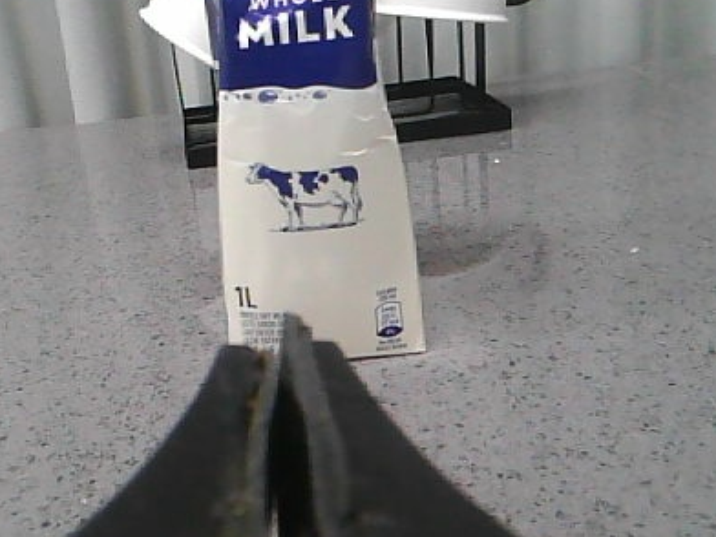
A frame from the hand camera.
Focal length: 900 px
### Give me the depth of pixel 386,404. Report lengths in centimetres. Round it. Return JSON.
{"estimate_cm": 32}

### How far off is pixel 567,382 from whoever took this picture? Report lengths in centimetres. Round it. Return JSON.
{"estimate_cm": 33}

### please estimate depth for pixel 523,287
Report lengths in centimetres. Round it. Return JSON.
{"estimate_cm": 40}

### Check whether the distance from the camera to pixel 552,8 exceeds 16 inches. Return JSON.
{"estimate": true}

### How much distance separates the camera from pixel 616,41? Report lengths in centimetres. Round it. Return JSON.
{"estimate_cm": 80}

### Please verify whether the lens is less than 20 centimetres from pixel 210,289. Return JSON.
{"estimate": false}

